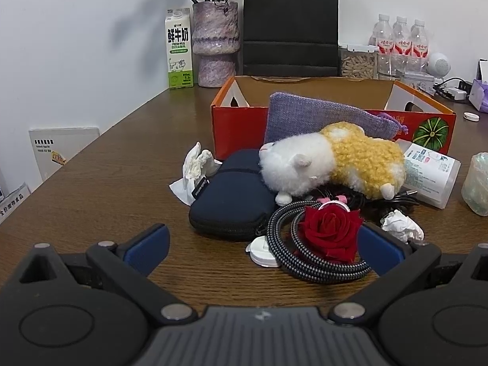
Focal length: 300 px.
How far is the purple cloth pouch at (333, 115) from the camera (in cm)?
31.7
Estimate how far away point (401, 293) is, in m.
0.067
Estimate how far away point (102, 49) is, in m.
0.872
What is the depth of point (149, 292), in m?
0.067
